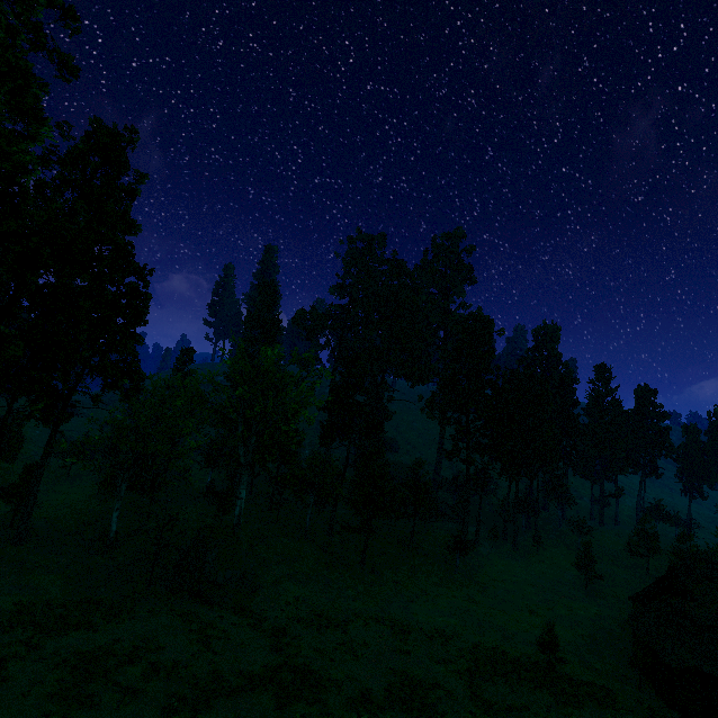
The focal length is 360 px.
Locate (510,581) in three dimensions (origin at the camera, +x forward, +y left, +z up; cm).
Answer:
(4599, -1925, -2830)

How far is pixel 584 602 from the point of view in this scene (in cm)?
4175

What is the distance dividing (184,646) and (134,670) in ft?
11.0

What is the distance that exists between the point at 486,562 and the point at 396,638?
1031 inches

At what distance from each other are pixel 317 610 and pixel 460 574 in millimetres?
21475

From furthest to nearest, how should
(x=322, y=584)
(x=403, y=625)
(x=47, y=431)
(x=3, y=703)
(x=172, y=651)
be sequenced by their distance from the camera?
(x=47, y=431)
(x=322, y=584)
(x=403, y=625)
(x=172, y=651)
(x=3, y=703)

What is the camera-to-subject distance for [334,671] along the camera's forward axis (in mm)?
24176

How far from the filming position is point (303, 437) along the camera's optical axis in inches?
1575

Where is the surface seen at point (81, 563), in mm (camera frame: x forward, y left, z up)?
(32268, 24909, -18276)

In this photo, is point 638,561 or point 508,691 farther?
point 638,561

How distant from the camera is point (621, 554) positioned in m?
62.7

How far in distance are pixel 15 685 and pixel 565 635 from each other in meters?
41.3

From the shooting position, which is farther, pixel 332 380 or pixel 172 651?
pixel 332 380

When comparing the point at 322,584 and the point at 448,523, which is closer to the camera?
the point at 322,584

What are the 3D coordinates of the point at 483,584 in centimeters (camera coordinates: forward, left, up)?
(4402, -1513, -2750)

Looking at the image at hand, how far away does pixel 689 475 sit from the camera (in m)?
79.1

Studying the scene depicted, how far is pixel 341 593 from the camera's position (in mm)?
35960

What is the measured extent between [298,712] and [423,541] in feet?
113

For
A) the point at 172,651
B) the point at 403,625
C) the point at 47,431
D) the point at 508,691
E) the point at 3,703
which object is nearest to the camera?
the point at 3,703

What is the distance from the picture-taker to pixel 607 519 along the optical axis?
255ft

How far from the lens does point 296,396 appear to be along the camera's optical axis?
135ft

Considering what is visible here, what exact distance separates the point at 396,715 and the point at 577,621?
25892mm

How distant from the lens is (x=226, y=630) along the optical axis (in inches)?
1028
